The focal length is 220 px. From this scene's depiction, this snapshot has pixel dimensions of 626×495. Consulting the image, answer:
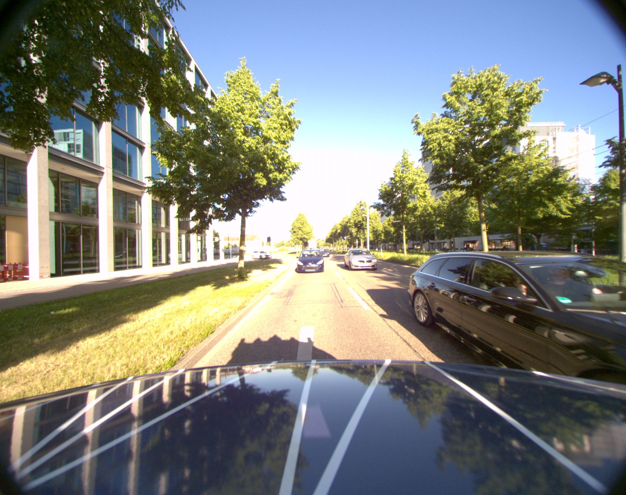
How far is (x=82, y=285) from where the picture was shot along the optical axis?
10739 millimetres

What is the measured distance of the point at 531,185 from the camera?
21799 millimetres

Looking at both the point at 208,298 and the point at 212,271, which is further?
the point at 212,271

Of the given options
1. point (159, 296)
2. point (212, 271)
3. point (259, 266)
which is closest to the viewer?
point (159, 296)

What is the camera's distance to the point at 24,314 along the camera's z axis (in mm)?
6172

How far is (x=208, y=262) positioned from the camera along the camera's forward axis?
27562mm

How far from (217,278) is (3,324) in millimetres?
7525

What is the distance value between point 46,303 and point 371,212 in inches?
1455

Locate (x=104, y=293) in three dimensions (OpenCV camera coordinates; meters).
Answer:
(-8.61, 1.76, 9.02)

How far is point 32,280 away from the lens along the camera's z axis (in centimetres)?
1152

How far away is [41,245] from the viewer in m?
11.6

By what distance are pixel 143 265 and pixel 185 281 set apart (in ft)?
37.4

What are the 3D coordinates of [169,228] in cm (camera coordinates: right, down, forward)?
(-1637, -242, 2482)

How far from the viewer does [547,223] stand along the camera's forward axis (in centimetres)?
2858

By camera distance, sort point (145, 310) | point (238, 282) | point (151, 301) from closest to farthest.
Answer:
point (145, 310) < point (151, 301) < point (238, 282)

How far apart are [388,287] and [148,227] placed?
2047cm

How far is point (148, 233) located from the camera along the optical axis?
62.7ft

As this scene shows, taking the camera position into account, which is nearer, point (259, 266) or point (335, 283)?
point (335, 283)

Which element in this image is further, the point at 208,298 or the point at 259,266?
the point at 259,266

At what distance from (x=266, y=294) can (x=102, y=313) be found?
442 centimetres

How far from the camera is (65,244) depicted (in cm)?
1447

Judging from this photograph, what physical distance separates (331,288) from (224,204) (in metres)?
7.12

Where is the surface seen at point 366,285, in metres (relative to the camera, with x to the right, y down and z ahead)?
(2.27, 1.52, 9.46)
